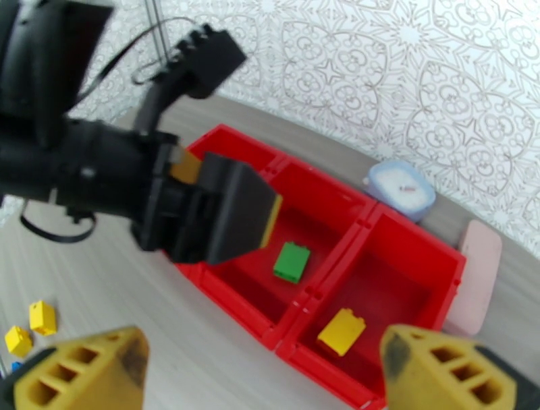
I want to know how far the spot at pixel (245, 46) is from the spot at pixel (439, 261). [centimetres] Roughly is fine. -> Around 49 centimetres, point to point.
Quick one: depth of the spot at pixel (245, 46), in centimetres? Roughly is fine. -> Around 49 centimetres.
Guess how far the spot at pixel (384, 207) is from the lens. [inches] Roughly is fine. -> The camera is 11 inches from the spot at pixel (384, 207).
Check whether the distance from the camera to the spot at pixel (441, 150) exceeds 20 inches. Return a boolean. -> False
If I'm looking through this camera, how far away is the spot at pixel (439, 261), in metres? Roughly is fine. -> Looks like 0.25 metres.
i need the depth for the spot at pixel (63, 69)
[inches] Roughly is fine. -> That's 3 inches.
